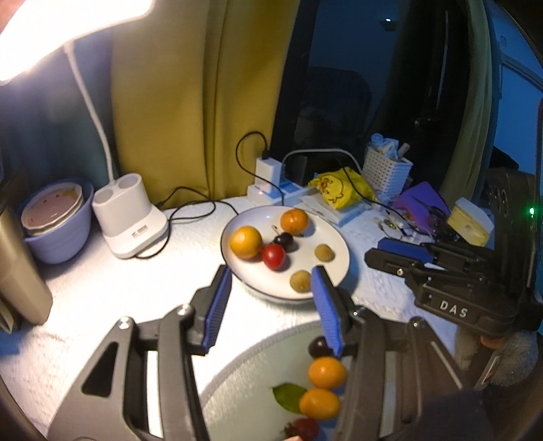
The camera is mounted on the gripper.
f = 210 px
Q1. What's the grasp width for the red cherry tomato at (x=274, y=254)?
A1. 3.1 centimetres

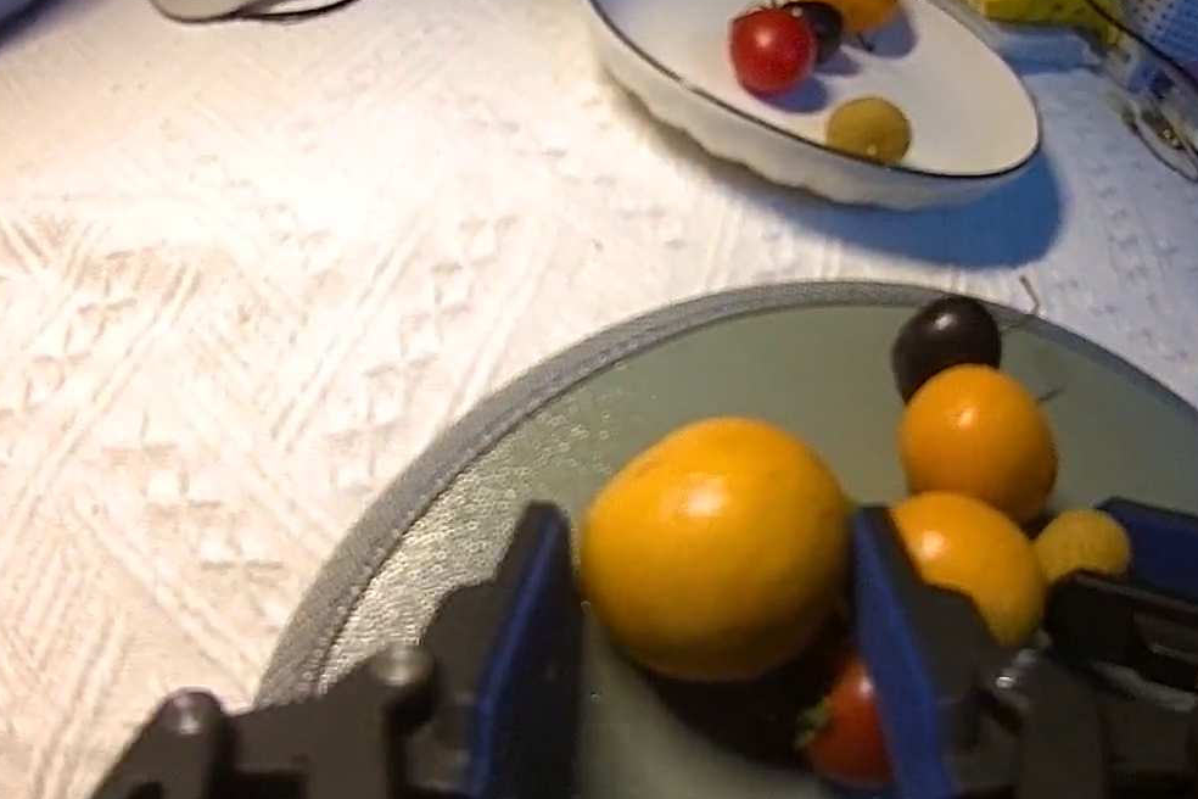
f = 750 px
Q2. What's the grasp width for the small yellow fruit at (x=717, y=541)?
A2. 4.1 centimetres

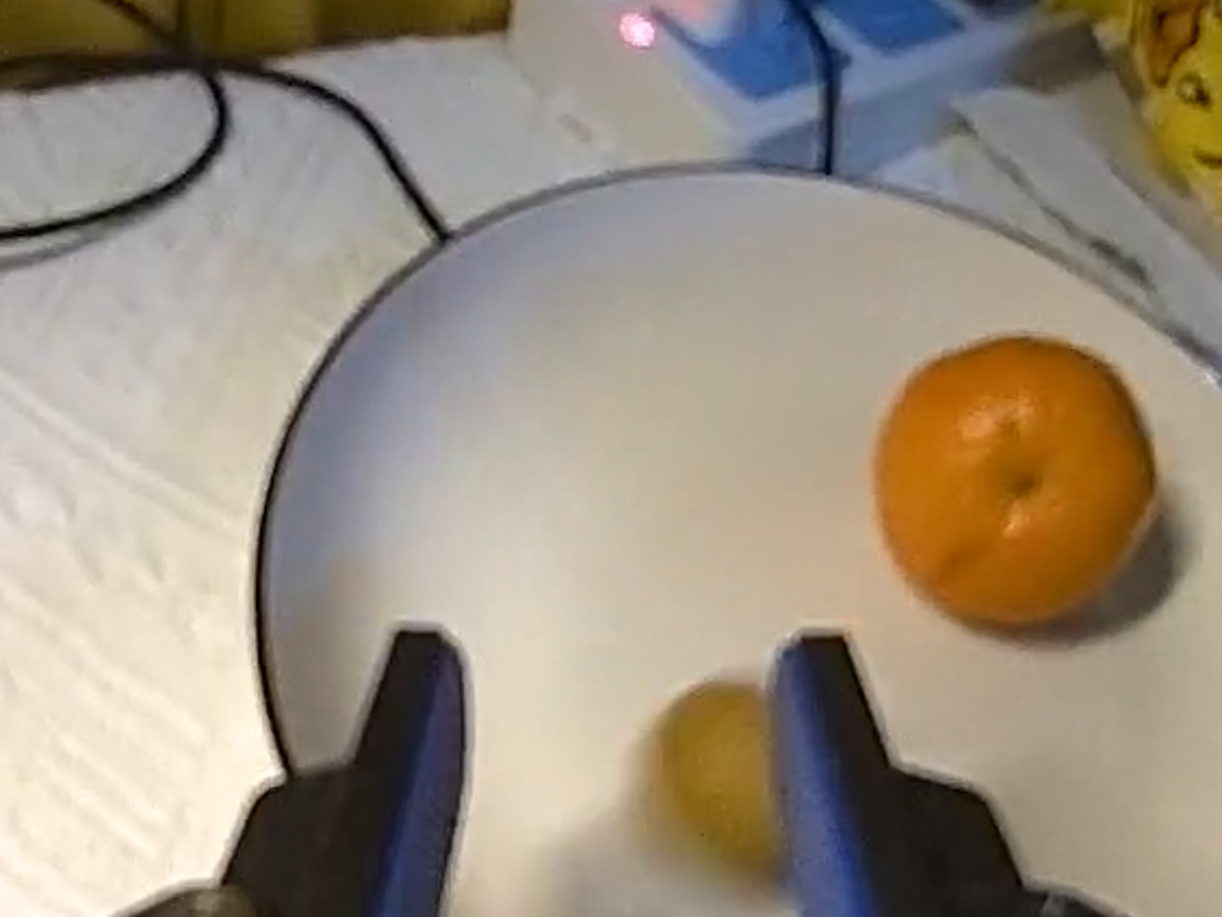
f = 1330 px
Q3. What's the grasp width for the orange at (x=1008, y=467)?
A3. 4.1 centimetres

